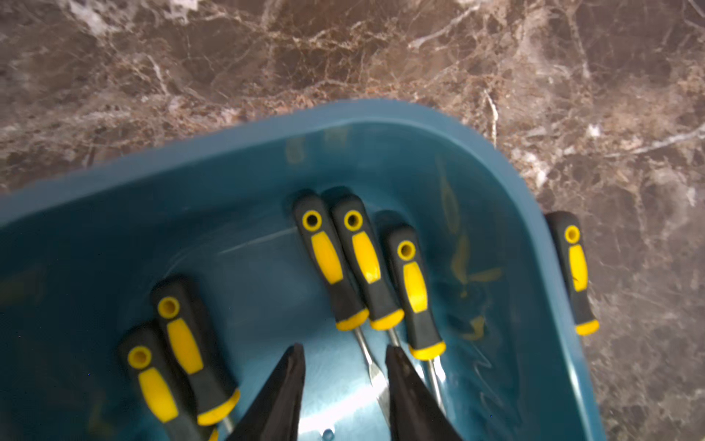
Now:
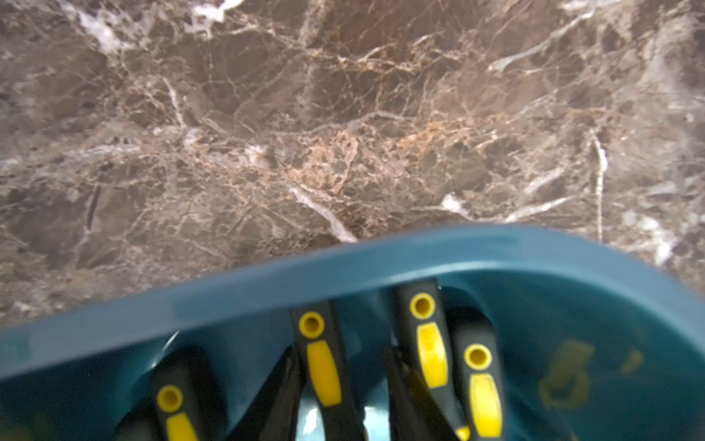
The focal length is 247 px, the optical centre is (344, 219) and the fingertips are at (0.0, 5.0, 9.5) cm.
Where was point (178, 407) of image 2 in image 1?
[176, 314]
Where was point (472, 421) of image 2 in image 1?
[407, 300]
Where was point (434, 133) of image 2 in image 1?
[371, 96]
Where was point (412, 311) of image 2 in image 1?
[346, 225]
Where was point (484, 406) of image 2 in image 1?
[414, 287]
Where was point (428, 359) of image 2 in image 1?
[363, 259]
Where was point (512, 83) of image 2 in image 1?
[426, 57]
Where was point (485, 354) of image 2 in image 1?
[411, 247]
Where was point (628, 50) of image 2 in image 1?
[505, 33]
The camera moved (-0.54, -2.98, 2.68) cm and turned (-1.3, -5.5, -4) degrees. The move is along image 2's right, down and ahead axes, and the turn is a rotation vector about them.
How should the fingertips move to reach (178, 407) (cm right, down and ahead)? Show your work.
In image 1: (176, 314)
Lens distortion: small
Without the rotation = (176, 314) rotated by (1.3, 5.5, 4) degrees = (204, 292)
Disparity in y = 292 - 407 = -115 px
Pixels from centre = 292 - 219 = 73 px
Depth = (focal length * move down - pixels from centre * move ahead) / disparity = (247 * (-2.98) - 73 * 2.68) / (-115) = (-736.06 - 195.64) / (-115) = -931.7 / (-115) = 8.1 cm
Right of the camera: about -5.5 cm
Down from the camera: about 5.8 cm
Offset = (right, down, depth) - fingertips = (-5.5, 5.8, 8.1) - (0.0, 5.0, 9.5) = (-5.5, 0.8, -1.4) cm
If I closed now, would that point be between the fingertips? no
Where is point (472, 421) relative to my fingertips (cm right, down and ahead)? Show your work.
In image 1: (407, 300)
Lens distortion: small
Without the rotation = (407, 300) rotated by (1.3, 5.5, 4) degrees = (427, 301)
Disparity in y = 301 - 421 = -120 px
Pixels from centre = 301 - 219 = 82 px
Depth = (focal length * move down - pixels from centre * move ahead) / disparity = (247 * (-2.98) - 82 * 2.68) / (-120) = (-736.06 - 219.76) / (-120) = -955.82 / (-120) = 8.0 cm
Right of the camera: about 4.1 cm
Down from the camera: about 6.1 cm
Offset = (right, down, depth) - fingertips = (4.1, 6.1, 8.0) - (0.0, 5.0, 9.5) = (4.1, 1.1, -1.5) cm
If I closed now, would that point be between the fingertips? maybe
